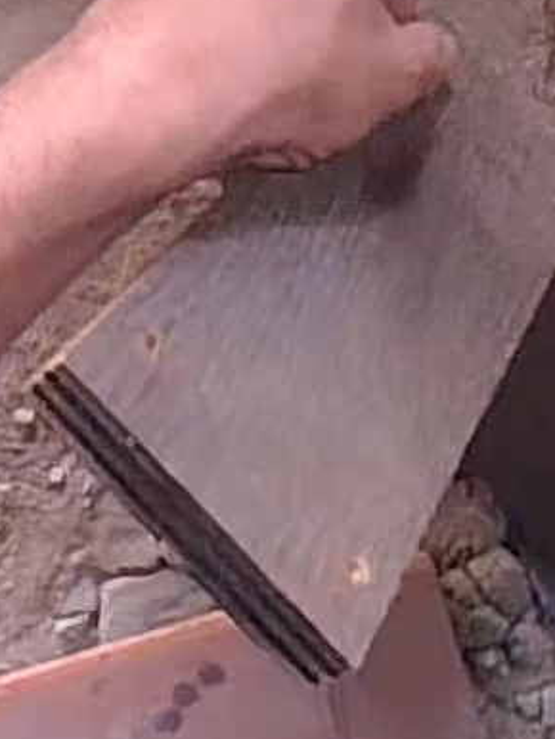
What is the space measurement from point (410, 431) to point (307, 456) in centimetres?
3.3

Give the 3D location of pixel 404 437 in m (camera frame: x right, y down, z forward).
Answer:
(0.028, 0.015, 0.262)

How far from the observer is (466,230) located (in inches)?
12.52

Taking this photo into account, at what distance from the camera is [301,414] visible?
9.72 inches

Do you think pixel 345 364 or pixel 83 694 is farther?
pixel 83 694

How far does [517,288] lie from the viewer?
0.318m

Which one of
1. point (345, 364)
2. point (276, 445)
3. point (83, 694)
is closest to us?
point (276, 445)

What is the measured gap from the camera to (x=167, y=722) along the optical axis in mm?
433

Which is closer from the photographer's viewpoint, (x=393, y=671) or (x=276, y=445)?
(x=276, y=445)

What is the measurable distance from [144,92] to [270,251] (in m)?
0.051

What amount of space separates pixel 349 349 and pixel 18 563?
0.223m

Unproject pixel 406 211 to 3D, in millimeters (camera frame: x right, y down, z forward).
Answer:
(34, -42, 307)

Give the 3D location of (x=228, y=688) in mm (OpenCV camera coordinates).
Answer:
(-18, 115, 434)

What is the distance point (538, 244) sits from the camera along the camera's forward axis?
0.337 metres

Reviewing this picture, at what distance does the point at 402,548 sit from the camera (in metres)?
0.246

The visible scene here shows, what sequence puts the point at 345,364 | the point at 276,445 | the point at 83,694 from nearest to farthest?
the point at 276,445 < the point at 345,364 < the point at 83,694

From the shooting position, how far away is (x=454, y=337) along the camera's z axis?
0.293 m

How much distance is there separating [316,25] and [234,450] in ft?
0.315

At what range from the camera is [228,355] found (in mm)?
241

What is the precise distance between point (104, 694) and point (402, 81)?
0.254m

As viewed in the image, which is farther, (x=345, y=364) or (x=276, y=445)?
(x=345, y=364)

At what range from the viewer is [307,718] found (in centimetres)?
43.8

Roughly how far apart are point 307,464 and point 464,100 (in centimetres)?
15.7
